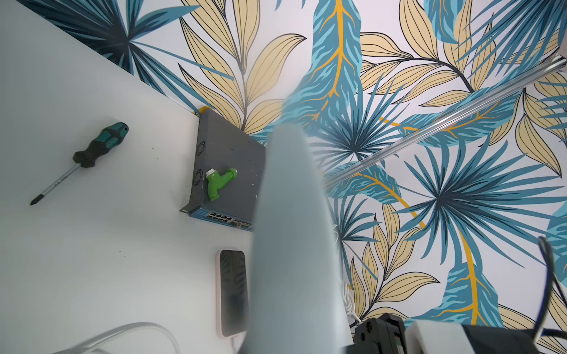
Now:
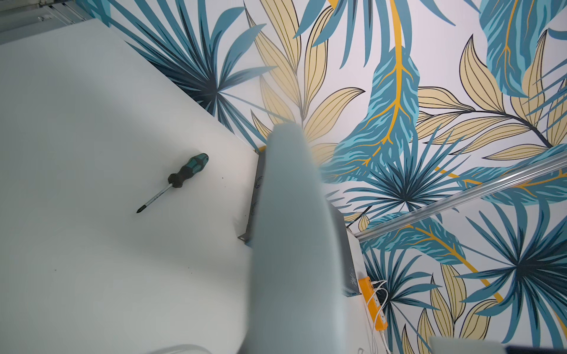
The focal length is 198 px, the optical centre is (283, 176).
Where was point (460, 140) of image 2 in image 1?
[400, 89]
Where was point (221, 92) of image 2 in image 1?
[133, 41]
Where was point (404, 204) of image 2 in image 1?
[353, 155]
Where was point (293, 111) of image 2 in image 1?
[229, 64]
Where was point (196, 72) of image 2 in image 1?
[93, 15]
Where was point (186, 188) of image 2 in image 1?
[101, 165]
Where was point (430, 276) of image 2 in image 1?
[373, 215]
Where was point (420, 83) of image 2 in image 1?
[362, 28]
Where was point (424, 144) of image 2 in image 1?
[369, 95]
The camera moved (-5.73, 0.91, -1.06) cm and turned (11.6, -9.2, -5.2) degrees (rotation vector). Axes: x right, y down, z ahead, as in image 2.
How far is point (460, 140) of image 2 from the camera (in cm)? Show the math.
Same point in image 1: (400, 89)
Lens distortion: small, but non-square pixels can throw off triangulation
Depth ≈ 63.2 cm
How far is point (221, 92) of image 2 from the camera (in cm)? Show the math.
Same point in image 1: (133, 41)
Lens distortion: small, but non-square pixels can throw off triangulation
Depth ≈ 51.8 cm
